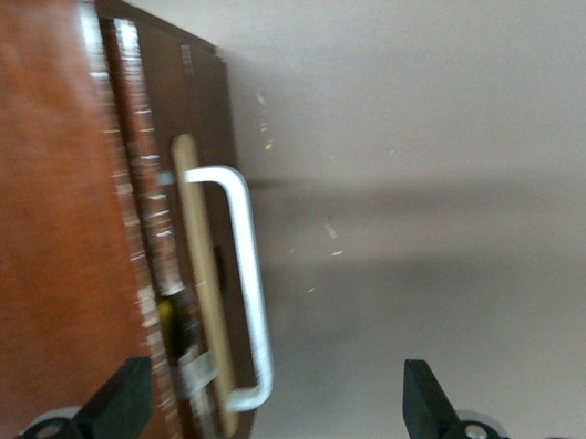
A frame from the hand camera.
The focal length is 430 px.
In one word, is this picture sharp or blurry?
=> Blurry
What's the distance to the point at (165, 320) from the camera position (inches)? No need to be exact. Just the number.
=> 9
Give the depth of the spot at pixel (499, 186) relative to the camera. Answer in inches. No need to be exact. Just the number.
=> 16
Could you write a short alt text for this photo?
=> A robot gripper faces a pale handle fixed to reddish-brown wood beside a grey wall.
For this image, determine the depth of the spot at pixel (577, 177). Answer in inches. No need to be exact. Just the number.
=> 15
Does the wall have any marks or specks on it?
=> Yes, a few small ones.
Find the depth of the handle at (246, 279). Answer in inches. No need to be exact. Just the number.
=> 10
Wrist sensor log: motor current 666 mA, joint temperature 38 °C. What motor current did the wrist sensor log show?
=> The motor current was 666 mA.
